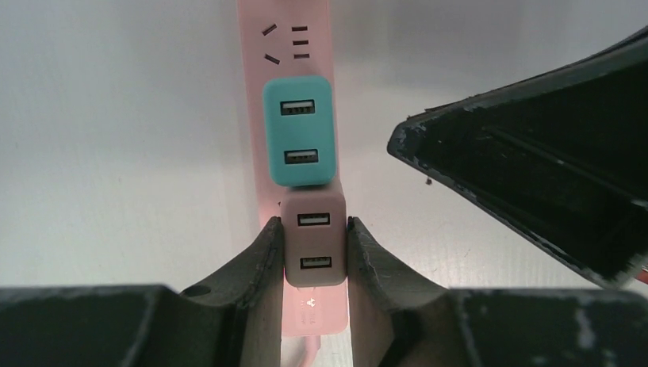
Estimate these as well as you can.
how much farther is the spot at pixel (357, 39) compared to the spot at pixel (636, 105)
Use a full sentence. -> With the spot at pixel (636, 105) set to zero depth, the spot at pixel (357, 39) sits at 92 millimeters.
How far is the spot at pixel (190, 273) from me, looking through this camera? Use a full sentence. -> The spot at pixel (190, 273) has a depth from the camera of 200 millimeters.
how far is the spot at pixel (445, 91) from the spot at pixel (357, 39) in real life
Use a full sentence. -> The spot at pixel (357, 39) and the spot at pixel (445, 91) are 52 millimeters apart.
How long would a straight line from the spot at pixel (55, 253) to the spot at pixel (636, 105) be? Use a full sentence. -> Between the spot at pixel (55, 253) and the spot at pixel (636, 105), the distance is 266 millimeters.
